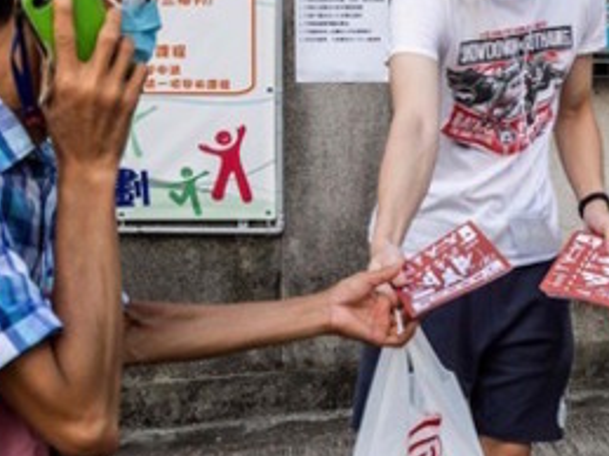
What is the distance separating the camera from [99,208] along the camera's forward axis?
184 cm

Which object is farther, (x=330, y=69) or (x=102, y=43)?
(x=330, y=69)

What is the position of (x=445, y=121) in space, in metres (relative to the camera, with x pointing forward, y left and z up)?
(3.45, -0.34, 0.26)

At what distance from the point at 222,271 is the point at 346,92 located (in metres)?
0.90

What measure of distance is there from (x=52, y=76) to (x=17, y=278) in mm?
254

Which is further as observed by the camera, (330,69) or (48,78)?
(330,69)

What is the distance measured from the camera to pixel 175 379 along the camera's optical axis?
5992mm

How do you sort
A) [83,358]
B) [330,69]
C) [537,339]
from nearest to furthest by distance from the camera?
[83,358] < [537,339] < [330,69]

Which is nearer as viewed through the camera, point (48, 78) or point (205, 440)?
point (48, 78)

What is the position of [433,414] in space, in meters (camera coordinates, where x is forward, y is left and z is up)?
(3.17, -0.29, -0.41)

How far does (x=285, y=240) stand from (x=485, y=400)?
2.48 m

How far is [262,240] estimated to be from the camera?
5.91 metres

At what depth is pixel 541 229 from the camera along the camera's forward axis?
3497 mm

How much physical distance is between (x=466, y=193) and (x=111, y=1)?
1504 mm

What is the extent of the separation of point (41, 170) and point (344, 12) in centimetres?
382

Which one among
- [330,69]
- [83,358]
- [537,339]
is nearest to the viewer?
[83,358]

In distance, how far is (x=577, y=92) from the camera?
3625 millimetres

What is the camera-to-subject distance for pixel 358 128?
5.81 m

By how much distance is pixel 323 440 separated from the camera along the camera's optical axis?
227 inches

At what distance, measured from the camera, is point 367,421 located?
321 cm

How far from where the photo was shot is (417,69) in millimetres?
3297

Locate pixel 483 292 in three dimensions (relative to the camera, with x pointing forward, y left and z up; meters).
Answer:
(3.51, -0.44, -0.16)

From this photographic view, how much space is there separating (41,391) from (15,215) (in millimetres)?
288
